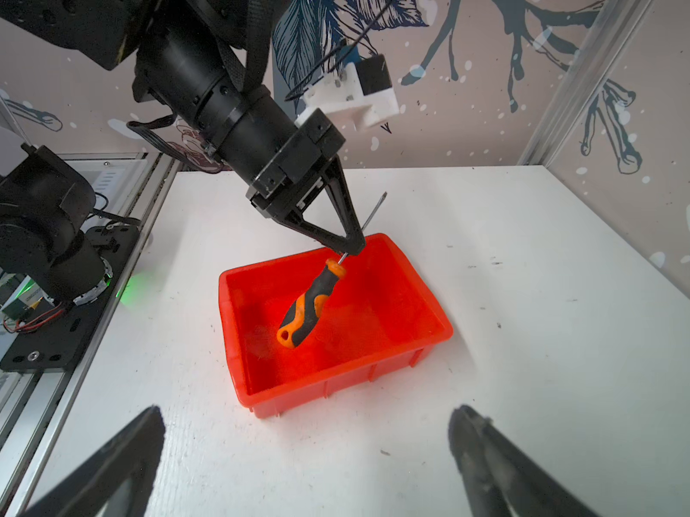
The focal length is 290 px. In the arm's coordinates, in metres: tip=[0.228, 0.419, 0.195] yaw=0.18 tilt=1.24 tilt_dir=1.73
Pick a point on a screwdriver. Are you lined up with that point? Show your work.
Screwdriver: pixel (302, 316)
Going straight down, the gripper lands at: (291, 499)
Offset right in the picture ≈ 0.003 m
Offset up in the picture ≈ 0.100 m
Picture right, in the arm's axes = (cos(yaw), sin(yaw)) = (cos(0.18), sin(0.18)) = (0.984, 0.179)
Picture up, in the arm's axes = (-sin(yaw), cos(yaw)) = (-0.179, 0.984)
Move = offset right × picture right + offset up × picture up = 0.003 × (0.984, 0.179) + 0.100 × (-0.179, 0.984) = (-0.015, 0.099) m
Goal = tip + move = (0.228, 0.419) + (-0.015, 0.099) = (0.213, 0.518) m
Length of the move = √((-0.015)² + 0.099²) = 0.100 m
Lined up (within 0.02 m)? 0.100 ≥ 0.02, so no
